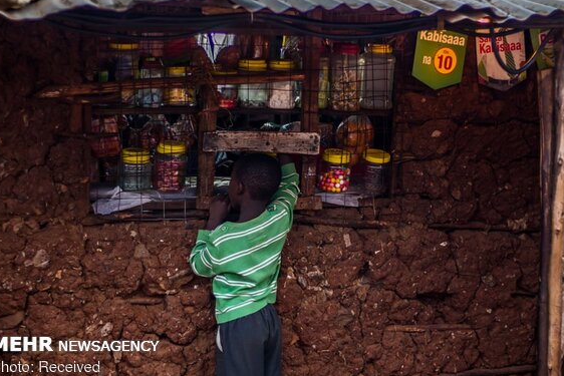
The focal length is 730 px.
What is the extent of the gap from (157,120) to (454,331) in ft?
7.97

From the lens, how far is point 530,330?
5.06 metres

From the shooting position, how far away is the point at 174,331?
4.56m

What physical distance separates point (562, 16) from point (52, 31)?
272 cm

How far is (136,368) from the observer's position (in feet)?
14.9

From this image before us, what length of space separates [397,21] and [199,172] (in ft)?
5.08

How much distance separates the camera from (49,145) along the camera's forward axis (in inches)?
168

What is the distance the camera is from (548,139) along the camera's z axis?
4.05m

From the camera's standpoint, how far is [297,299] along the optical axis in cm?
470

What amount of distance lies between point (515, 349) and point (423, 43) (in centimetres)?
219

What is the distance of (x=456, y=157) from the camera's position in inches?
189

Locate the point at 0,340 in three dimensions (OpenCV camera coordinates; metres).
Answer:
(-1.66, 0.90, 4.34)

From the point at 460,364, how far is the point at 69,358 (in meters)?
2.56

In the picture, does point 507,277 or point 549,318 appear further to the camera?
point 507,277

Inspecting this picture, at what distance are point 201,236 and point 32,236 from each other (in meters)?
0.98

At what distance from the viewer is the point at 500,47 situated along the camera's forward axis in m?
4.69

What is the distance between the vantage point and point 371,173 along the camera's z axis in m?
4.80

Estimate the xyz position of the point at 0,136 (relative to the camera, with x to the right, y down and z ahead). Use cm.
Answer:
(-158, -29, 411)

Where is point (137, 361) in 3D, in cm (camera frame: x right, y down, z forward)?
(-89, 107, 452)
